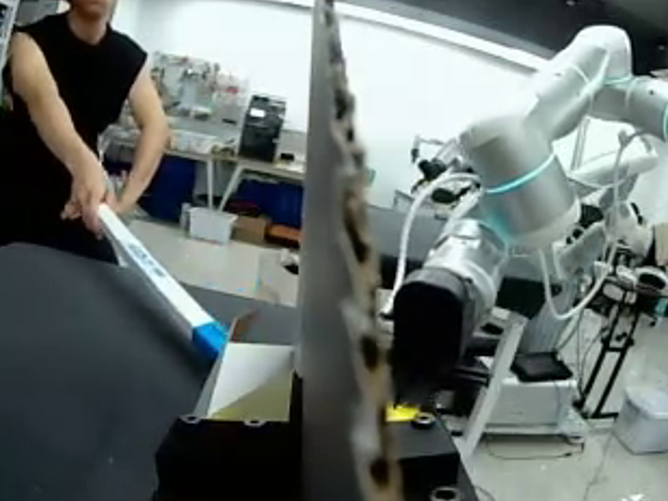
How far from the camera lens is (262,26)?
462.7 cm

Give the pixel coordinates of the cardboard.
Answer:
[340, 355]

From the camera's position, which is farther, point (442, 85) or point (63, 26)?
point (442, 85)

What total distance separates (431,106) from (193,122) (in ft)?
8.723

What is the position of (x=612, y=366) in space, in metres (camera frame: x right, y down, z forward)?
(1.924, 0.835, 2.669)

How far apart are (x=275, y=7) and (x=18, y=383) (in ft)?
16.863

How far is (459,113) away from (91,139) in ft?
14.803

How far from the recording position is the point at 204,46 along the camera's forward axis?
4.646 m

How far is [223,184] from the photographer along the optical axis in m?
4.511

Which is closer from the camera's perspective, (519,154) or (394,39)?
(519,154)

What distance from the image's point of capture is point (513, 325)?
1.447 metres

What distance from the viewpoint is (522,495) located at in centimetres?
139.8

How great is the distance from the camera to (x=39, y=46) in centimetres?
90.7

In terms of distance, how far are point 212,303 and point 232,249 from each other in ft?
11.096

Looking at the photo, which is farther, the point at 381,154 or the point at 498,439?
the point at 381,154

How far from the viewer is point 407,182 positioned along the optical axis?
4977 mm

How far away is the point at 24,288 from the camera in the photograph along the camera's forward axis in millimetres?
514

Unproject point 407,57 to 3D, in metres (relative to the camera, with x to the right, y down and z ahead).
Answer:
(0.846, -2.155, 4.759)
